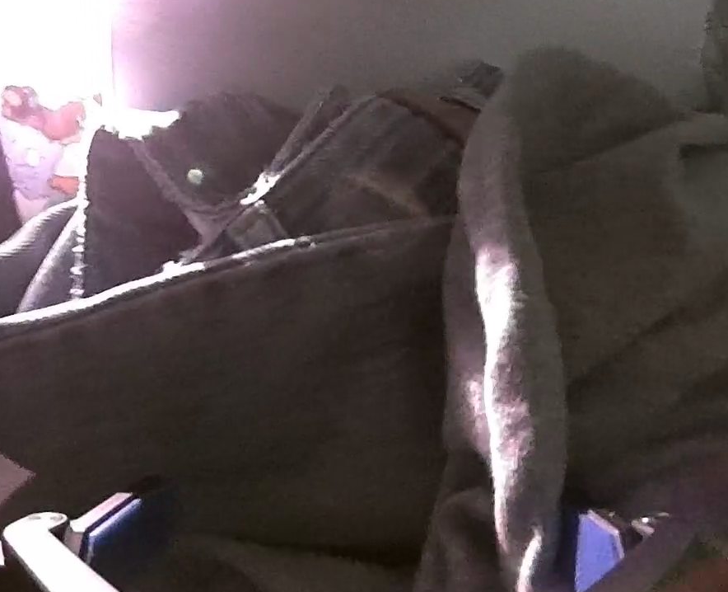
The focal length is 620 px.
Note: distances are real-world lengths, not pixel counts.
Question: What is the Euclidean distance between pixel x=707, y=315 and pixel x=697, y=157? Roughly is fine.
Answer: about 4 centimetres

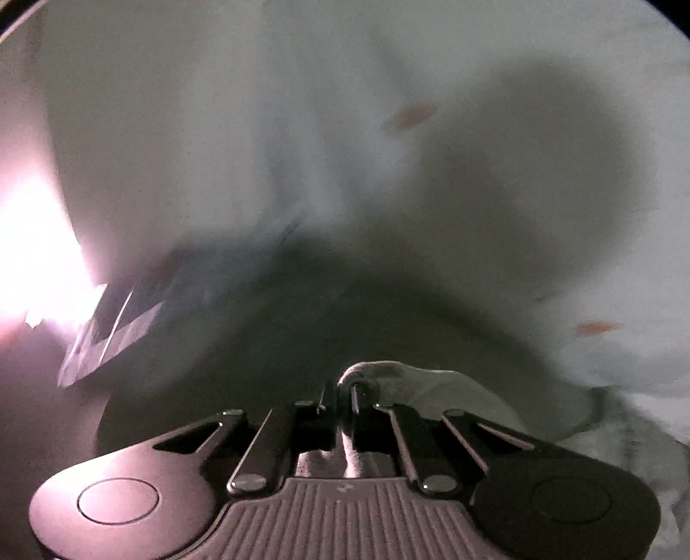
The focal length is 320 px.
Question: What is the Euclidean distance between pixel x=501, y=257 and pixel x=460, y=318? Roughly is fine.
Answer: about 16 centimetres

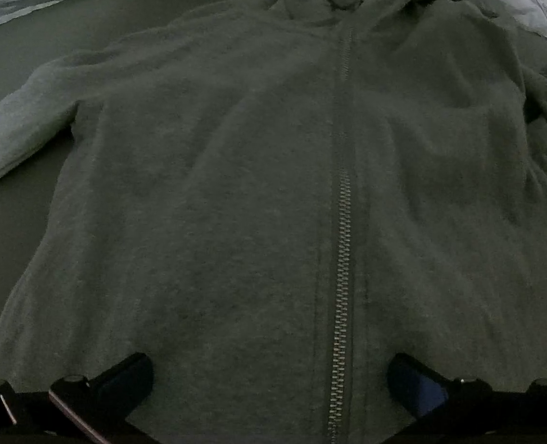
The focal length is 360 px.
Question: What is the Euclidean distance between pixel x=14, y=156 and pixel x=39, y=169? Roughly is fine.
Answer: about 3 centimetres

